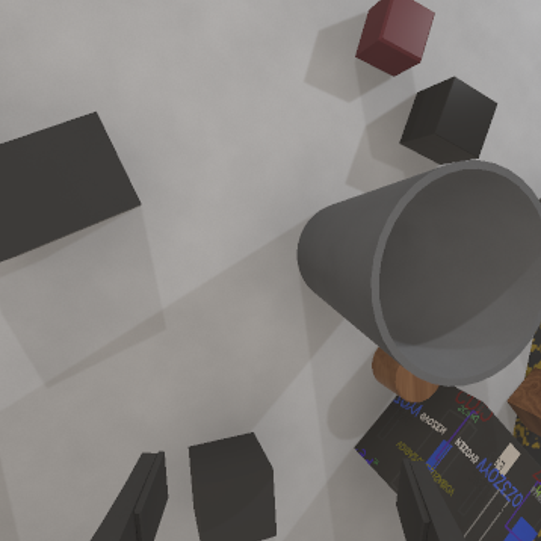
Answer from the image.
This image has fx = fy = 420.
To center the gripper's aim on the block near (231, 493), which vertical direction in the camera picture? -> down
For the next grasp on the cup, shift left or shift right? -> right
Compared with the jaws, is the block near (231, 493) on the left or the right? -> left
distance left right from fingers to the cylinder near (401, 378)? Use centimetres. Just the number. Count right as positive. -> +6.5
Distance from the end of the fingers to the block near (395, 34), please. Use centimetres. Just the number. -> 20.9
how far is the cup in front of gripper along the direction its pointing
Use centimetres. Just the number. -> 11.3
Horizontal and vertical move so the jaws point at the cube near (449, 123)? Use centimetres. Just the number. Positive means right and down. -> (+8.6, -9.5)
